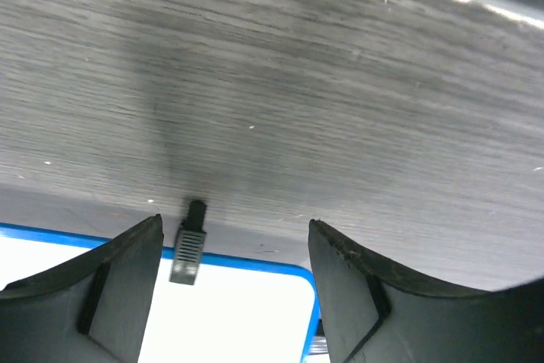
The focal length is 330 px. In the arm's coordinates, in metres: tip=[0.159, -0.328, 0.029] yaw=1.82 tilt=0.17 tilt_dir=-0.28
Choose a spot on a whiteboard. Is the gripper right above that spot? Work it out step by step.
Whiteboard: pixel (250, 302)
Where the gripper would land: (237, 193)
Gap right in the picture ≈ 0.011 m
Gap up in the picture ≈ -0.064 m
Picture right, in the arm's axes = (cos(yaw), sin(yaw)) = (cos(1.82), sin(1.82)) = (-0.247, 0.969)
Picture up, in the arm's axes = (-sin(yaw), cos(yaw)) = (-0.969, -0.247)
Move = gap right × picture right + gap up × picture up = 0.011 × (-0.247, 0.969) + (-0.064) × (-0.969, -0.247) = (0.059, 0.026) m
New position = tip + move = (0.159, -0.328) + (0.059, 0.026) = (0.218, -0.302) m
Length of the move = √(0.059² + 0.026²) = 0.064 m
Lined up (within 0.02 m)? 0.064 ≥ 0.02, so no
